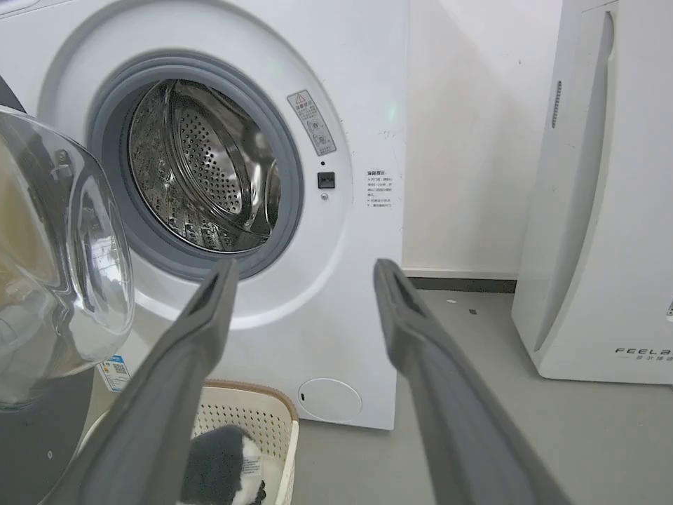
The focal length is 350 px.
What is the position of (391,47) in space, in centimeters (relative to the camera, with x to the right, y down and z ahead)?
(5.7, -21.3, 36.0)

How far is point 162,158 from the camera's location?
2.607 ft

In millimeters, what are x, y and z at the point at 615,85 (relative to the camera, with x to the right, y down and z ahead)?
(375, -224, 485)

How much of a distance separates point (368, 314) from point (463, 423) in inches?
17.87

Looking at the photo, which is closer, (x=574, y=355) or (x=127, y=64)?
(x=127, y=64)

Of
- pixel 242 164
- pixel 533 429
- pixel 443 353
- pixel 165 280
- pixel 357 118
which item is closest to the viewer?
pixel 443 353

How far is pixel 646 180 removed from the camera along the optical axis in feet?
1.725

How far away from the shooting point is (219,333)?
3.44 inches

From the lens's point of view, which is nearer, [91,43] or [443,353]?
[443,353]

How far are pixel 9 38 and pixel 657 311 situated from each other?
1081mm

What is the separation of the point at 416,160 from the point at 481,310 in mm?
442

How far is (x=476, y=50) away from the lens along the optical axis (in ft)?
2.566

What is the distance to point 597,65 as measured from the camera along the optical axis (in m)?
0.506

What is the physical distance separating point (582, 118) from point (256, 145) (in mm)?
625

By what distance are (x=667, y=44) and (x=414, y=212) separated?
0.576m

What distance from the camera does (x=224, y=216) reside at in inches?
35.78

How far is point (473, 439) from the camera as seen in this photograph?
2.47 inches

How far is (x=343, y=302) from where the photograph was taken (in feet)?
1.679

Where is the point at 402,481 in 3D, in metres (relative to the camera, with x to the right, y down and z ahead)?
(0.109, 0.377, 0.575)

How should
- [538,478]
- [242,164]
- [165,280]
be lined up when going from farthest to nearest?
[242,164]
[165,280]
[538,478]

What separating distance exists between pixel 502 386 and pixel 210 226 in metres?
0.762

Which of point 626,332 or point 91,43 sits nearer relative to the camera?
point 91,43

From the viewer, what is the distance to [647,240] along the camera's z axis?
0.565 meters
